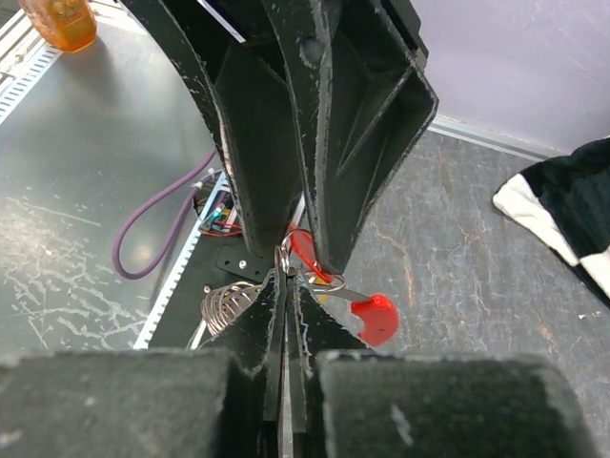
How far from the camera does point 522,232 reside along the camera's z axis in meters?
0.577

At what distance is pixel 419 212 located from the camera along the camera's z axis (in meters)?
0.579

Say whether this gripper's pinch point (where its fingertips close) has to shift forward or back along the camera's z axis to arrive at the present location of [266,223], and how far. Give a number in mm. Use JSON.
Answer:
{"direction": "forward", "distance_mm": 28}

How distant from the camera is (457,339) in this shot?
1.647 ft

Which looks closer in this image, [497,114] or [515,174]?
[515,174]

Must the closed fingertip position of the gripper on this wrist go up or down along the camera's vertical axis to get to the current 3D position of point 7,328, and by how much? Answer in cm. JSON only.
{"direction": "down", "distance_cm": 9.7}

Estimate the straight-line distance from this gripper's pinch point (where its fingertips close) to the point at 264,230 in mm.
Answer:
34

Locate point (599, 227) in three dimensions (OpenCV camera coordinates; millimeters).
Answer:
(369, -2, 527)

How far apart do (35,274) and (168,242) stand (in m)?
0.162

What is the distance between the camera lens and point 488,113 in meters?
0.688

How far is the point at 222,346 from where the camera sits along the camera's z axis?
8.0 centimetres

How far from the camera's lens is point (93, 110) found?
0.611 meters

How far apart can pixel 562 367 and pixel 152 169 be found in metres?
0.582

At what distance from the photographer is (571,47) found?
1.850 feet

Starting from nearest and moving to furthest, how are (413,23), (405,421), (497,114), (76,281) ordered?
(405,421) < (413,23) < (76,281) < (497,114)

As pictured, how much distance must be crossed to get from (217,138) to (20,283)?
1.491ft

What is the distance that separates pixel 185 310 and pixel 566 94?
24.49 inches

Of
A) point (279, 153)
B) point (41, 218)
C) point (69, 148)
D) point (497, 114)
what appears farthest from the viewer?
point (497, 114)

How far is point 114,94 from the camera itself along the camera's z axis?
24.74 inches

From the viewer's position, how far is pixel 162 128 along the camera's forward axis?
60.7cm

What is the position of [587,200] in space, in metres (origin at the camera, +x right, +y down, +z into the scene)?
(0.366, -0.036, 0.543)

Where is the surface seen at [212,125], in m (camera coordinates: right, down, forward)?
(-0.038, -0.042, 0.165)

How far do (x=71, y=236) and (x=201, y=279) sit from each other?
7.10 inches

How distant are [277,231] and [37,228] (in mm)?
472

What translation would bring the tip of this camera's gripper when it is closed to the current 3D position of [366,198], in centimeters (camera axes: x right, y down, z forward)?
(3.1, -2.9, 1.5)

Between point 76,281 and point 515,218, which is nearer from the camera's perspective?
point 76,281

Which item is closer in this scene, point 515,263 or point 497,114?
point 515,263
